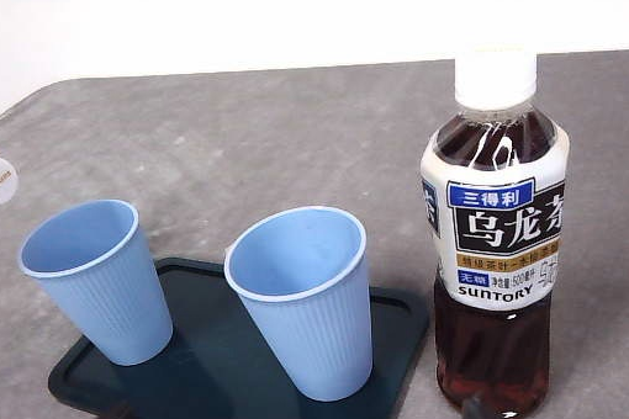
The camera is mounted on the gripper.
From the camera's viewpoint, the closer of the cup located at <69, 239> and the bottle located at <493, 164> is the bottle.
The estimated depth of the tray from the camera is 388 mm.
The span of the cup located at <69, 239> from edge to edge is 73 mm.
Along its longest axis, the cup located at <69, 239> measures 122 mm.
